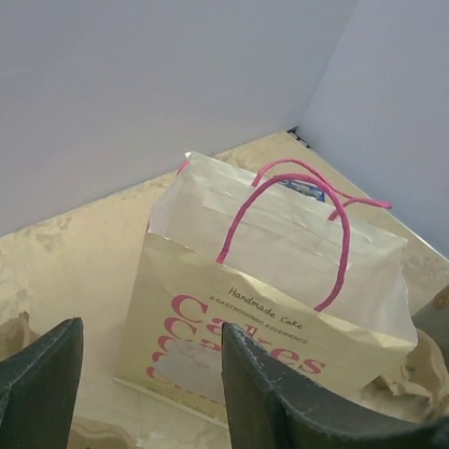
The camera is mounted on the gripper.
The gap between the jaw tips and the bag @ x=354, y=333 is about 20.4 cm.
